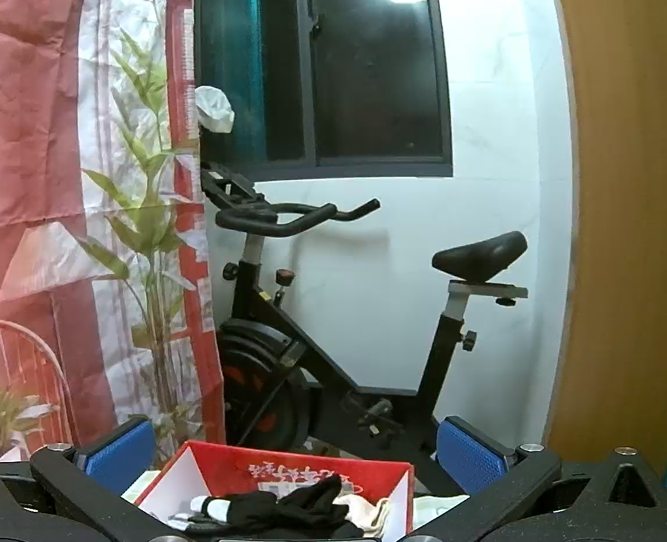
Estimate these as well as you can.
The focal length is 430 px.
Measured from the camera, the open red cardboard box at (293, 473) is 513 millimetres away.
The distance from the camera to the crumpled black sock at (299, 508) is 400 millimetres.
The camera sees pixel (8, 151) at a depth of 568 millimetres.
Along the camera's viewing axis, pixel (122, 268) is 854 millimetres out.
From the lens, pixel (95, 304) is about 781 millimetres away.
